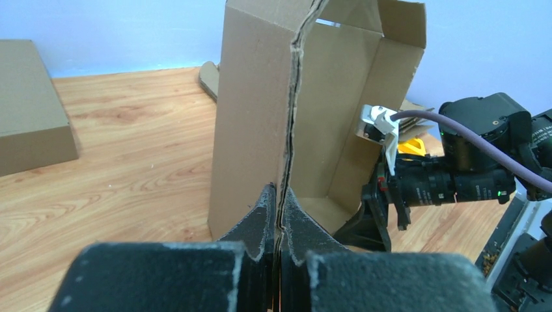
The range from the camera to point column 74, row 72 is 55.5 cm.
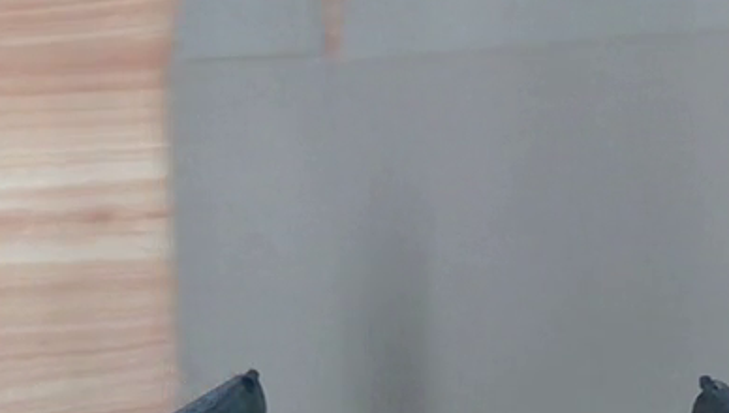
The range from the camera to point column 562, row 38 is 31.7 cm.
